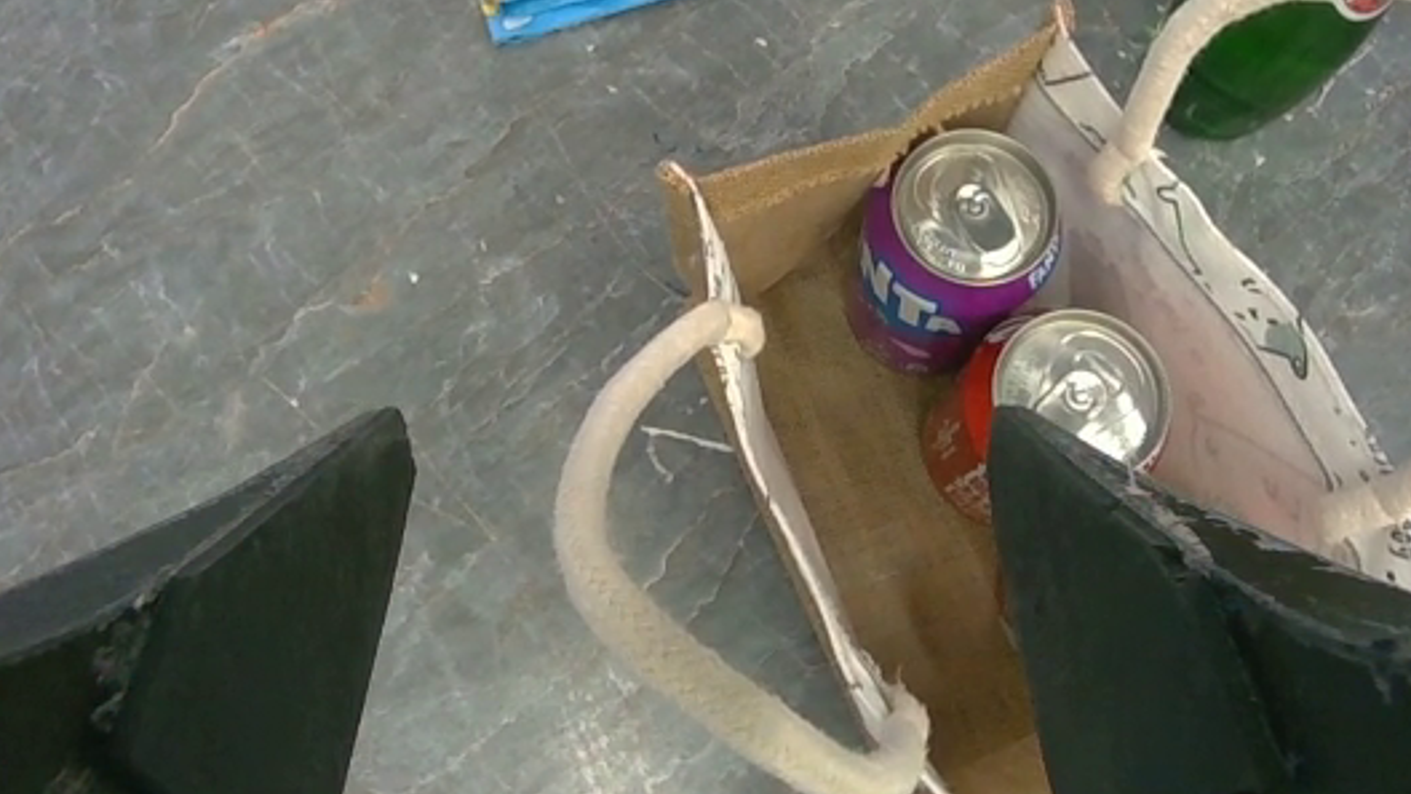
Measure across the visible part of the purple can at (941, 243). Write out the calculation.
Real size ~ 5.9 cm
Edge pixels: (879, 181), (1009, 312)
Apparent size = sqrt((1009 - 879)**2 + (312 - 181)**2) = 185 px
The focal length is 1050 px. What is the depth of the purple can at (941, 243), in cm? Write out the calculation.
Distance from the camera = focal length * real size / apparent size = 1050 * 5.9 / 185 = 33.5 cm
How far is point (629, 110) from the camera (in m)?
0.476
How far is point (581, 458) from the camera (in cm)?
20.1
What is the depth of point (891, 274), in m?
0.346
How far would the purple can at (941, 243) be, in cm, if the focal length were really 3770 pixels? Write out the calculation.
Distance from the camera = focal length * real size / apparent size = 3770 * 5.9 / 185 = 120.2 cm
